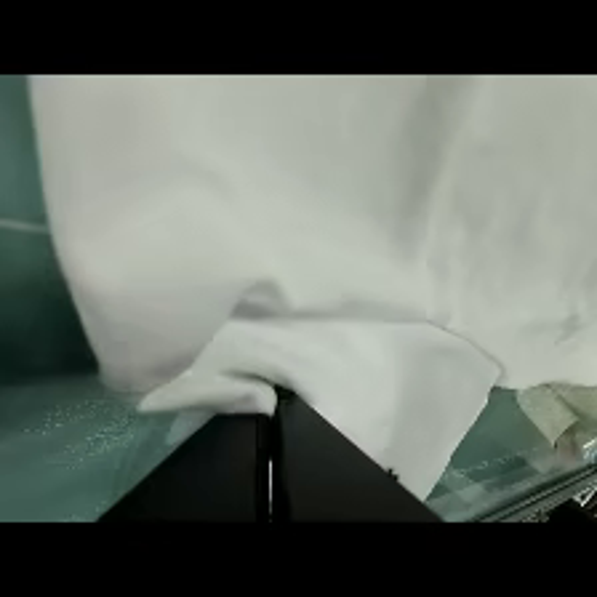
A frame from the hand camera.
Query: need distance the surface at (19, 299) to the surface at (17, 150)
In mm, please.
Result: 30 mm
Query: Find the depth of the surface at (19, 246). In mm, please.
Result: 115 mm
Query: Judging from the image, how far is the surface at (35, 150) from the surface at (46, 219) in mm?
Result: 13 mm
